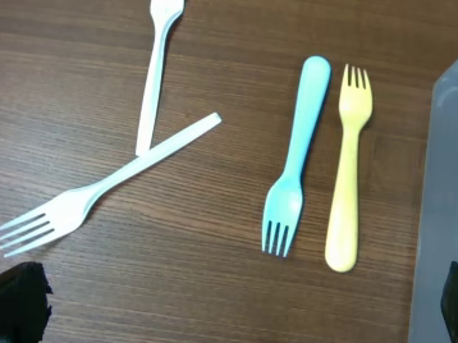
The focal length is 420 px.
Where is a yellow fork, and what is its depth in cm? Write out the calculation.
Pixel: (356, 90)
Endpoints: (339, 271), (359, 69)
Span in the image = √((359 - 339)² + (271 - 69)²) = 203 px
Real span ≈ 15.7 cm
Distance from the camera = focal length × real span / span in the image = 420 × 15.7 / 203 = 32.5 cm
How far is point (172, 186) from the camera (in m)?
0.296
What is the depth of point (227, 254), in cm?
28.4
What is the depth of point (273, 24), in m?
0.346
